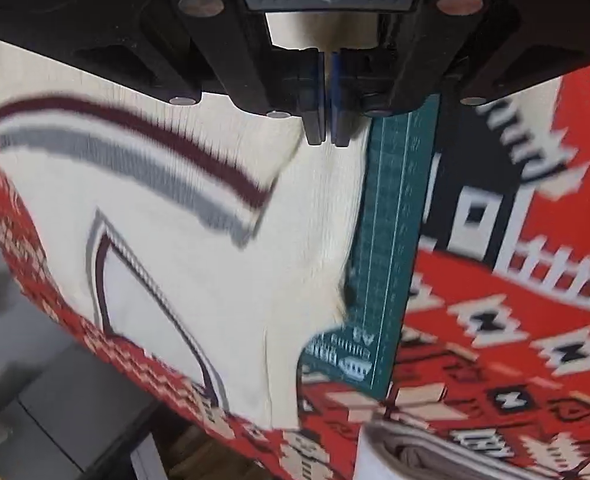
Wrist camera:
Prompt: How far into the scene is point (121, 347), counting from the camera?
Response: 0.51 meters.

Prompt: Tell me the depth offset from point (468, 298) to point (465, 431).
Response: 0.05 meters.

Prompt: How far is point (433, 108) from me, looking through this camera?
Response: 0.15 meters.

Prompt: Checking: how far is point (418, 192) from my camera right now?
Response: 0.17 meters.

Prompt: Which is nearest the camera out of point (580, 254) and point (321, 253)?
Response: Point (580, 254).

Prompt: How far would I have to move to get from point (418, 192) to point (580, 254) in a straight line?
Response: 0.07 meters.

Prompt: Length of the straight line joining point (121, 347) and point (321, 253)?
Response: 0.41 meters.

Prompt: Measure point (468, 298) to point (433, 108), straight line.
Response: 0.09 meters.

